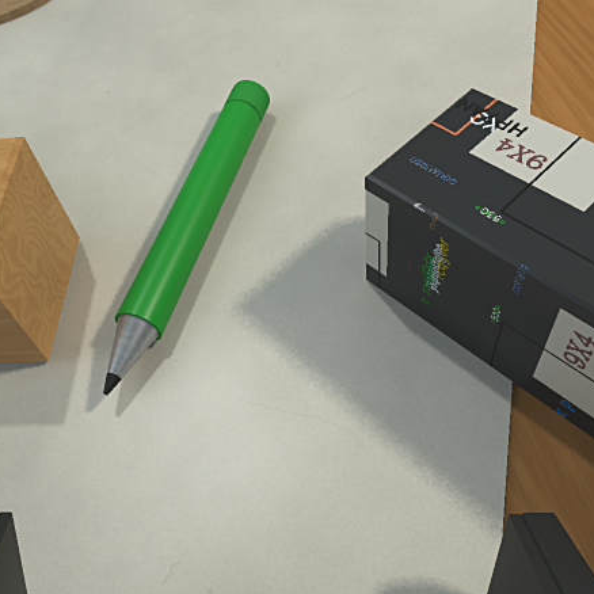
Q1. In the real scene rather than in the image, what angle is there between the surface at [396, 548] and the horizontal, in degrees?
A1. about 0 deg

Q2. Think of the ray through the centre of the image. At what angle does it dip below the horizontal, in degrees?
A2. about 55 deg

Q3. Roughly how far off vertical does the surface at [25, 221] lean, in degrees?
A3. about 0 deg

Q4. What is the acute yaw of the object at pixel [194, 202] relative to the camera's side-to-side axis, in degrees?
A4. about 74 deg

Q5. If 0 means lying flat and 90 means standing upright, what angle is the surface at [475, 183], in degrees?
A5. about 0 deg

